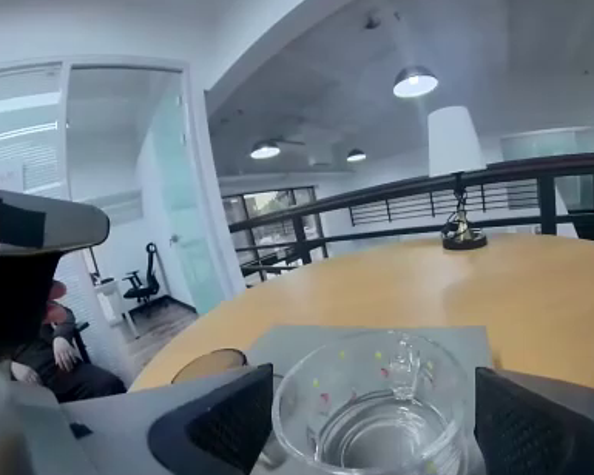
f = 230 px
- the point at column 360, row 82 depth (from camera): 3784 millimeters
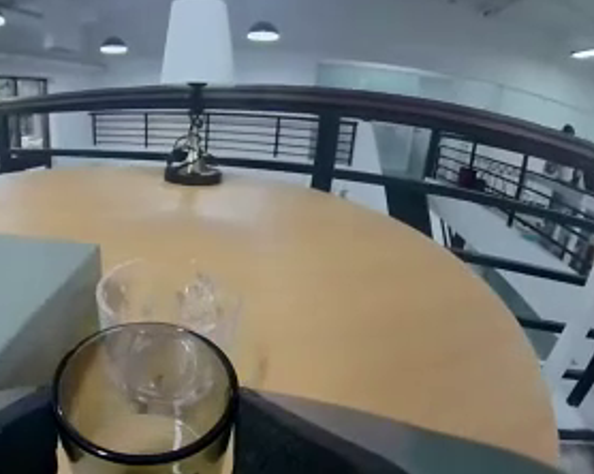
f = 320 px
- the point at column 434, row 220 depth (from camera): 5880 millimeters
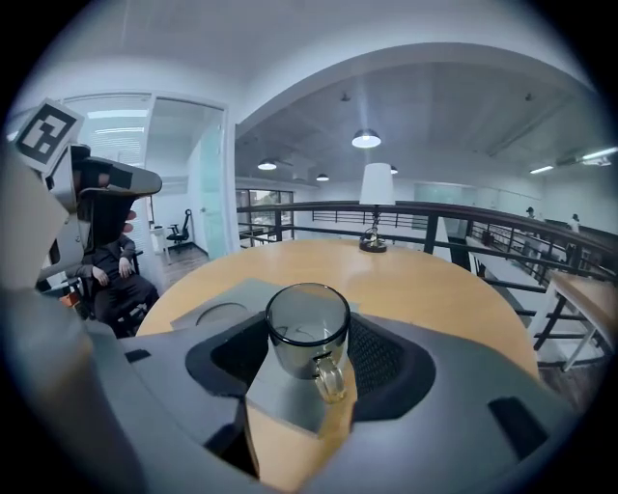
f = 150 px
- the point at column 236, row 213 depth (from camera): 1721 millimeters
